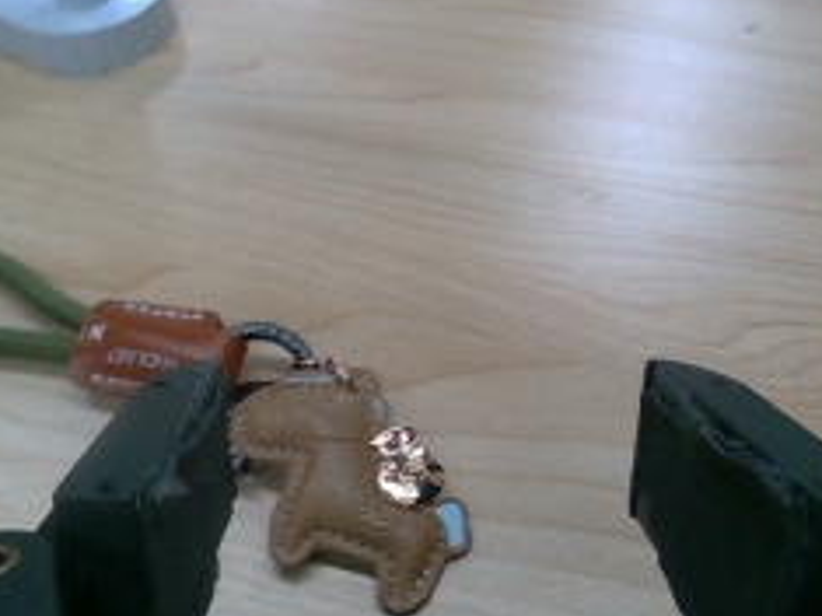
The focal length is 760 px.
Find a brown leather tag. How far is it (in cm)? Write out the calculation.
Pixel: (141, 337)
Opposite edges: (75, 348), (246, 348)
Apparent size = 246 - 75 = 171 px
Physical size ~ 4.0 cm
Distance = focal length * physical size / apparent size = 760 * 4.0 / 171 = 17.8 cm
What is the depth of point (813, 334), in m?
0.191
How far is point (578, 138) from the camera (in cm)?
23.7
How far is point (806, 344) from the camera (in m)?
0.189
